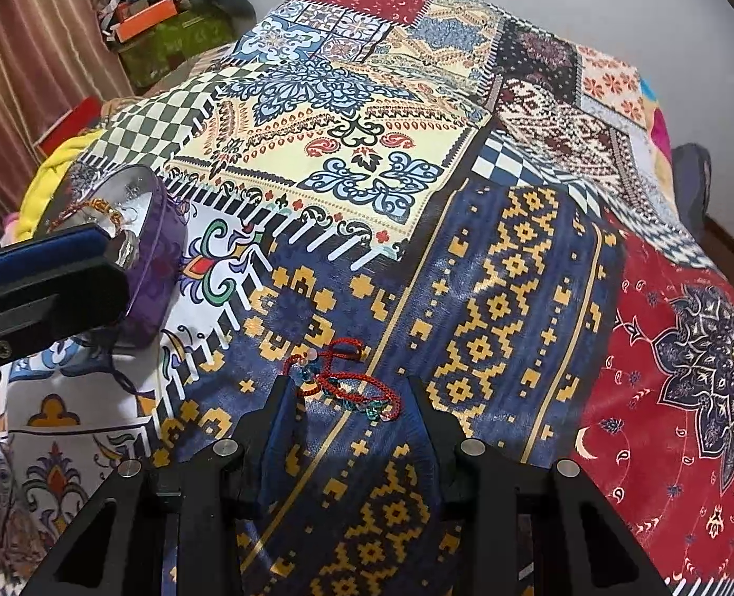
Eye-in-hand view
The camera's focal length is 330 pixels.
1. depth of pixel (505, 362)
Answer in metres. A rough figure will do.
0.12
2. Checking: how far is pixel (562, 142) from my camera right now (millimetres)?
312
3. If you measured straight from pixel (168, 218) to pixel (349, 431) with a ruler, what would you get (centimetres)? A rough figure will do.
13
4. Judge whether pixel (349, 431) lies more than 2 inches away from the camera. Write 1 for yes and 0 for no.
1
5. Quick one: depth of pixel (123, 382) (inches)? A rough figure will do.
5
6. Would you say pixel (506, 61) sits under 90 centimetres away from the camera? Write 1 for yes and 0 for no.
1
